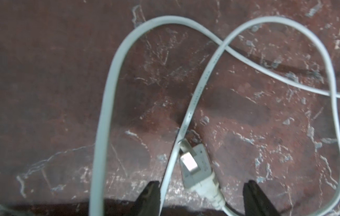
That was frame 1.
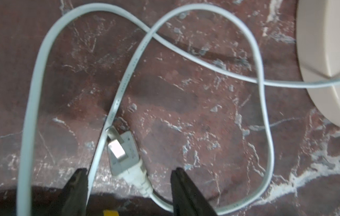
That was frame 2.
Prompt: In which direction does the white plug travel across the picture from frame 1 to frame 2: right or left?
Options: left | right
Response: left

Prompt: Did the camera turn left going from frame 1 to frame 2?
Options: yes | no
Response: no

